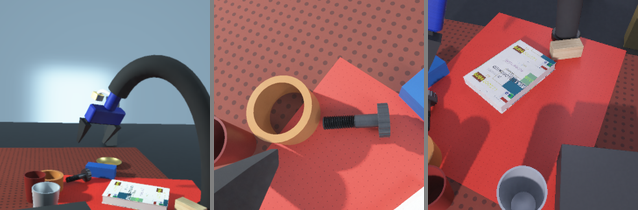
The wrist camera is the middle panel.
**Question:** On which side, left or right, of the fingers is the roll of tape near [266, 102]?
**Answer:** left

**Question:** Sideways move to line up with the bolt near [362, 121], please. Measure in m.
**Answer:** right: 0.019 m

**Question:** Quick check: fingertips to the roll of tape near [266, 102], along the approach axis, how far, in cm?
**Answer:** 18.6 cm

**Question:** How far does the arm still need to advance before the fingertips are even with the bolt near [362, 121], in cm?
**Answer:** 13.8 cm

